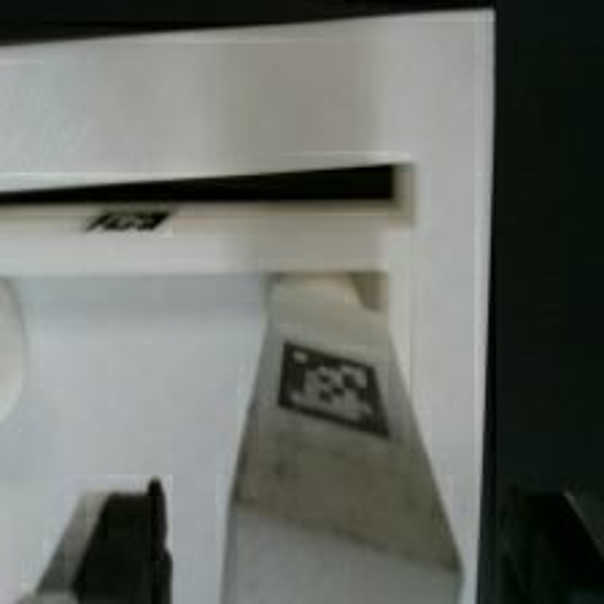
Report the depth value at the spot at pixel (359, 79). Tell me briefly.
The z-distance from the camera to the spot at pixel (359, 79) is 10.5 centimeters.
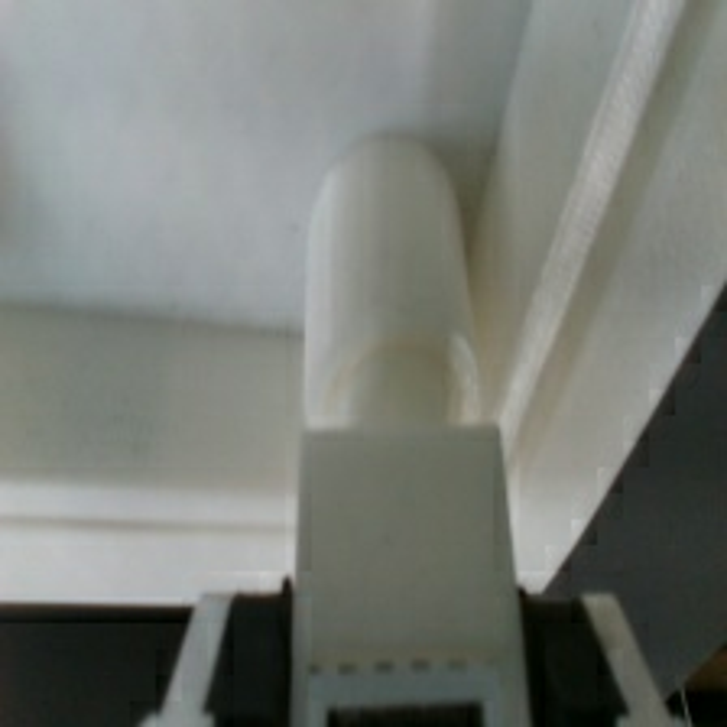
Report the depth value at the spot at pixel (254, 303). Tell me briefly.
The z-distance from the camera to the spot at pixel (254, 303) is 11.6 centimeters.
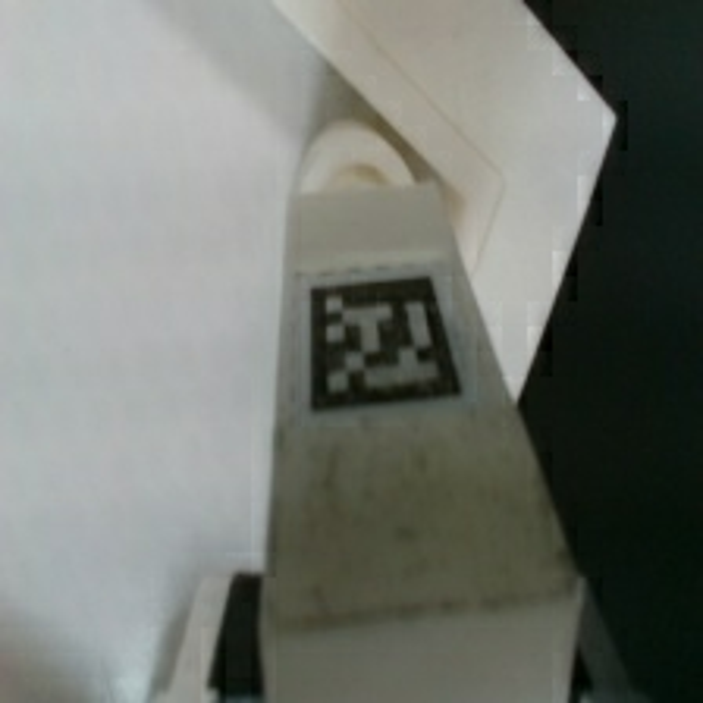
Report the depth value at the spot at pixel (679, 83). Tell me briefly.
The z-distance from the camera to the spot at pixel (679, 83) is 14.1 centimeters.
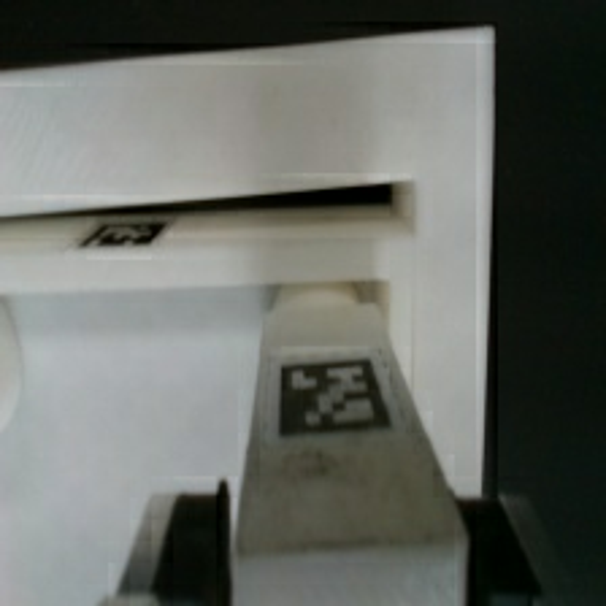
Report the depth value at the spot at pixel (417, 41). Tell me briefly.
The z-distance from the camera to the spot at pixel (417, 41) is 10.4 centimeters.
